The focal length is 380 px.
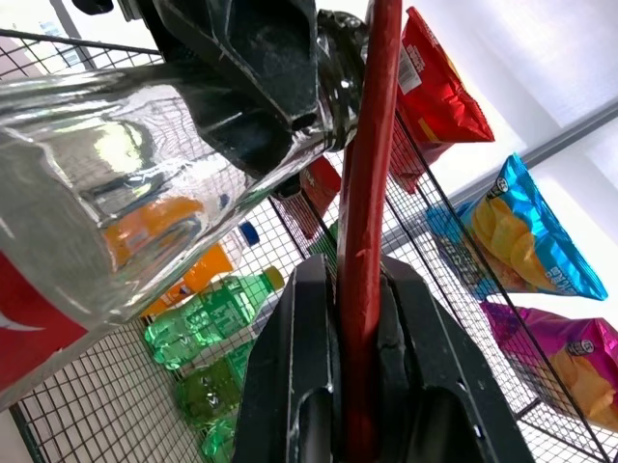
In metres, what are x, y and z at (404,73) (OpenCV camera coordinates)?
(0.101, -0.159, 0.383)

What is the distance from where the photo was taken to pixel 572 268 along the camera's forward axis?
0.311 m

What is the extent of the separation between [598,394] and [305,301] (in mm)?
405

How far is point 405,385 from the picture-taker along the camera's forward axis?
0.197 ft

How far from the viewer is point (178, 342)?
40.9 cm

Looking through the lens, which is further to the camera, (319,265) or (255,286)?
(255,286)

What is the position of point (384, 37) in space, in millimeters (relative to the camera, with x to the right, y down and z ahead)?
(15, -35, 68)

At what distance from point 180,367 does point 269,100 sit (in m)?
0.429

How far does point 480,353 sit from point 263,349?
36 millimetres

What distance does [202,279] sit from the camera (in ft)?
1.374

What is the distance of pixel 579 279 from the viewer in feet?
1.010

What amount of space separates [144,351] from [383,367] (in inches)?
15.38

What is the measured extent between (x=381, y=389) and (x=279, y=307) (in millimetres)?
23

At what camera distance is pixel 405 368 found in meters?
0.061

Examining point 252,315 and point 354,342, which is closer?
point 354,342

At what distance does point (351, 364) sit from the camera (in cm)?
6.4

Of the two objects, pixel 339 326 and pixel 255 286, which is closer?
pixel 339 326

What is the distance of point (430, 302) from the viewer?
0.234 ft

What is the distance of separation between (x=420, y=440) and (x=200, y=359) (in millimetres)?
437

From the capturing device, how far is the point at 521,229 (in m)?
0.340

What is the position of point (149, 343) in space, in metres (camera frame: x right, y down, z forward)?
(-0.167, 0.122, 0.410)
